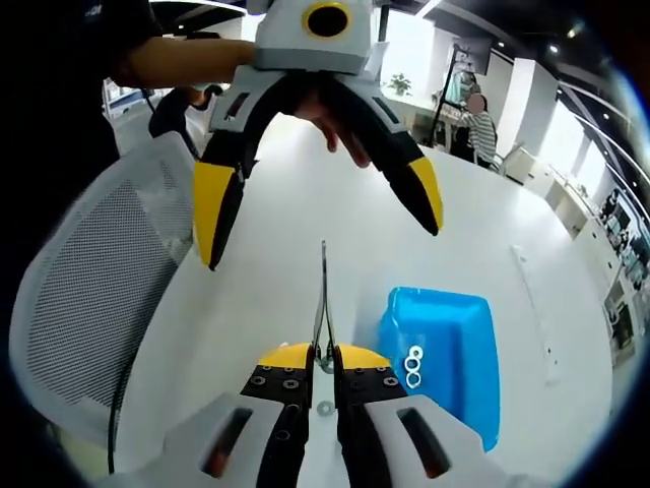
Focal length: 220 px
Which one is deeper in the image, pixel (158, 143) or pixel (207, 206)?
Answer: pixel (158, 143)
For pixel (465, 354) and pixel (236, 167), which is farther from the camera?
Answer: pixel (465, 354)
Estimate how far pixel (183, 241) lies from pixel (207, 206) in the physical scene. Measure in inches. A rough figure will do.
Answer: 10 inches
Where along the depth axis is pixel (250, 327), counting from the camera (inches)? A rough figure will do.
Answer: 8 inches
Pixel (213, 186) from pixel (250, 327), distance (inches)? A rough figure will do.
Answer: 6 inches
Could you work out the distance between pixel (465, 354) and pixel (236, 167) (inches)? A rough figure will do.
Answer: 11 inches
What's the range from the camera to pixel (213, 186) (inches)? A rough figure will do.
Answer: 3 inches
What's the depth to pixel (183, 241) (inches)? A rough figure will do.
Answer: 11 inches
